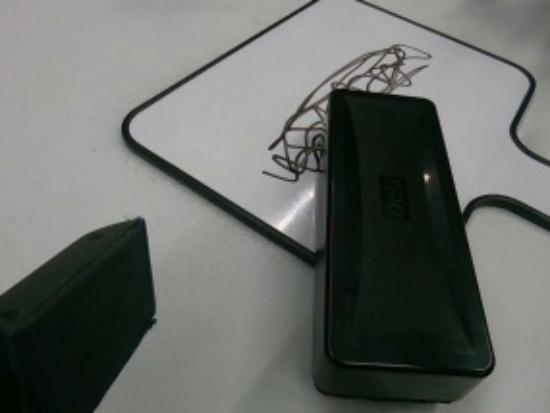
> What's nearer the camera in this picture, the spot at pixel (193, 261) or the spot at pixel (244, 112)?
the spot at pixel (193, 261)
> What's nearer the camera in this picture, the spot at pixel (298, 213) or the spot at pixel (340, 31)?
the spot at pixel (298, 213)
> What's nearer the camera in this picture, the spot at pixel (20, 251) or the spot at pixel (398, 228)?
the spot at pixel (398, 228)
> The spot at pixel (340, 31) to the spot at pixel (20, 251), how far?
220 millimetres
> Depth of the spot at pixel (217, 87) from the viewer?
232 millimetres
